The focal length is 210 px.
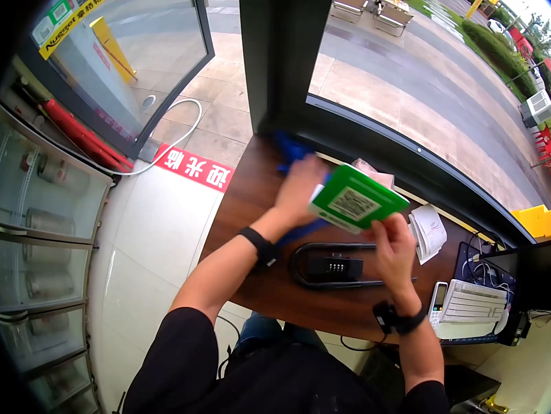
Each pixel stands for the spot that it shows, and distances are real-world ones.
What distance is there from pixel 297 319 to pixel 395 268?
0.802ft

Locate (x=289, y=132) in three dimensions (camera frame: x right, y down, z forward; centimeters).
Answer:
(3.0, -17.4, 47.5)

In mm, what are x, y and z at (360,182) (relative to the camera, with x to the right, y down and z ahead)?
(112, -33, 262)

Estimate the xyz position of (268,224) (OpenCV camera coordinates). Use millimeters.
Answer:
(-14, 31, 390)

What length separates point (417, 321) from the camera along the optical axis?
0.26 metres

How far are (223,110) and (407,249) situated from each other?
1804 mm

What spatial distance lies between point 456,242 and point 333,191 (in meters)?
0.50

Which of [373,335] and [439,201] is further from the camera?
[439,201]

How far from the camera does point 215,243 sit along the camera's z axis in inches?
17.83

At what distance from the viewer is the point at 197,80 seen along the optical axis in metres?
1.65

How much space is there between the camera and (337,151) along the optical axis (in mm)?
474

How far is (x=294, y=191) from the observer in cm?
43.7

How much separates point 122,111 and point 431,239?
2182mm

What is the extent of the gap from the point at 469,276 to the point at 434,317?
19.9 cm

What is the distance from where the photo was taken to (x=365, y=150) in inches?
18.17

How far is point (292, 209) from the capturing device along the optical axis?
0.41m

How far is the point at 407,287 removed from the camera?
0.28 metres

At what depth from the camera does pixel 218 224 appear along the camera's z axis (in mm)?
455

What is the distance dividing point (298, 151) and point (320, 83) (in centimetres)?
160.7

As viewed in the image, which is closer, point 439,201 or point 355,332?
point 355,332
